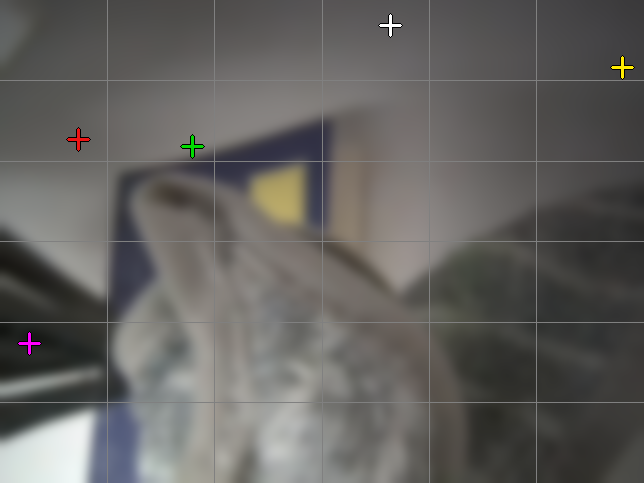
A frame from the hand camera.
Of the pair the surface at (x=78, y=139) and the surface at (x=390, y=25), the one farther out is the surface at (x=78, y=139).
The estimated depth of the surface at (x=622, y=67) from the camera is 21 cm.
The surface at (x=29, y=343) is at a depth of 16 cm.
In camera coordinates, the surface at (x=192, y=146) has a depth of 26 cm.
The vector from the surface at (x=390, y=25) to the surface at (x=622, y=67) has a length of 10 cm.
